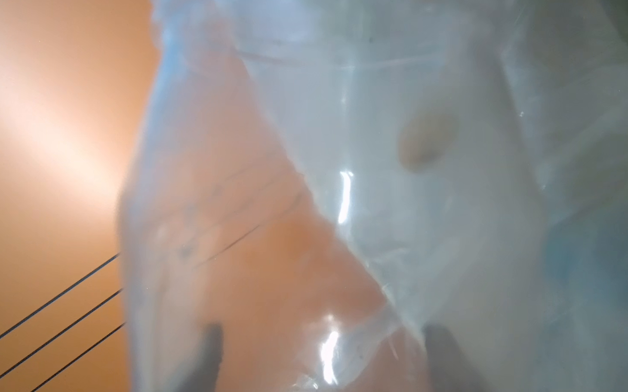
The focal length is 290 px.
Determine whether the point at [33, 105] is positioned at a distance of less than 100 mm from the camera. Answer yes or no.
No

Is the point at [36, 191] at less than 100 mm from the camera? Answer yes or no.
No

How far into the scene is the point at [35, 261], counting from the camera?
It's roughly 294 mm from the lens.

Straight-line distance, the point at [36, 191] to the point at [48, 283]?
Somewhere around 96 mm.

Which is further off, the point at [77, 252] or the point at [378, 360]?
The point at [77, 252], by depth.

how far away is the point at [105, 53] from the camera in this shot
Depth: 247 mm.

